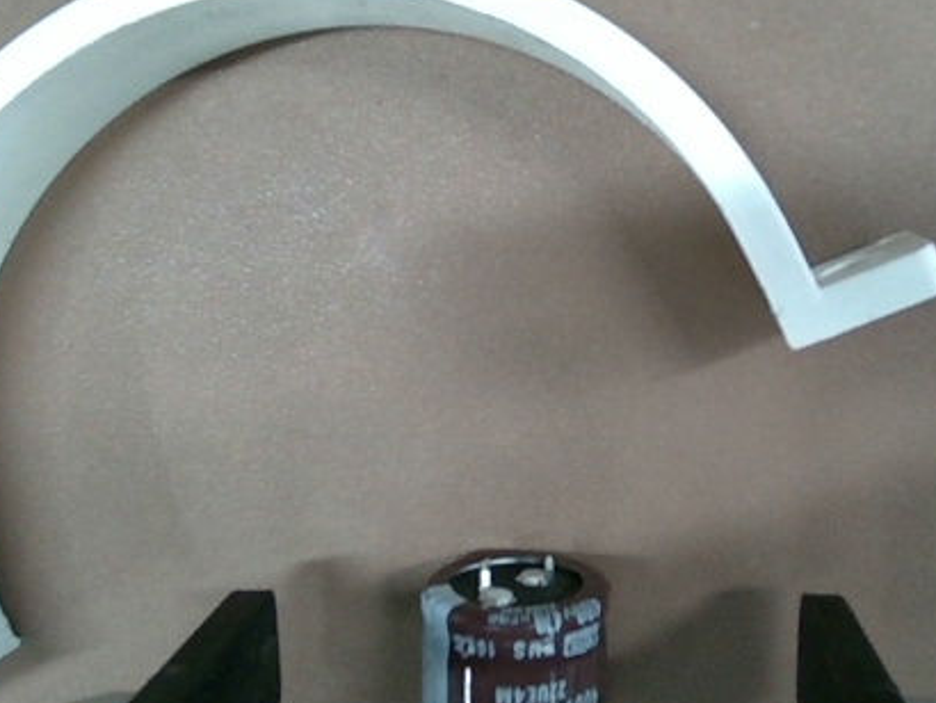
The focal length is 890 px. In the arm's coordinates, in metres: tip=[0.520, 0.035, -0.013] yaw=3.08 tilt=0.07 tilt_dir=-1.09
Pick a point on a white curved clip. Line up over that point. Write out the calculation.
White curved clip: pixel (313, 3)
Going straight down, the gripper lands at: (538, 643)
Error right in the image ≈ -0.031 m
Error up in the image ≈ 0.110 m
Image right, in the arm's axes = (cos(yaw), sin(yaw)) = (cos(3.08), sin(3.08)) = (-0.998, 0.062)
Image up, in the arm's axes = (-sin(yaw), cos(yaw)) = (-0.062, -0.998)
Move = error right * image right + error up * image up = -0.031 * (-0.998, 0.062) + 0.110 * (-0.062, -0.998) = (0.024, -0.112) m
New position = tip + move = (0.520, 0.035) + (0.024, -0.112) = (0.544, -0.077) m
Distance to move = sqrt(0.024^2 + (-0.112)^2) = 0.115 m
Lined up already (within 0.02 m)? 0.115 >= 0.02, so no
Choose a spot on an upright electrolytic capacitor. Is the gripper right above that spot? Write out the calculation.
Upright electrolytic capacitor: pixel (519, 701)
Going straight down, the gripper lands at: (538, 643)
Error right in the image ≈ 0.001 m
Error up in the image ≈ 0.005 m (as if seen from straight overhead; perspective puts the point's pixel below the landing spot)
Image right, in the arm's axes = (cos(yaw), sin(yaw)) = (cos(3.08), sin(3.08)) = (-0.998, 0.062)
Image up, in the arm's axes = (-sin(yaw), cos(yaw)) = (-0.062, -0.998)
Move = error right * image right + error up * image up = 0.001 * (-0.998, 0.062) + 0.005 * (-0.062, -0.998) = (-0.001, -0.005) m
New position = tip + move = (0.520, 0.035) + (-0.001, -0.005) = (0.519, 0.030) m
Distance to move = sqrt((-0.001)^2 + (-0.005)^2) = 0.005 m
Lined up (within 0.02 m)? 0.005 < 0.02, so yes
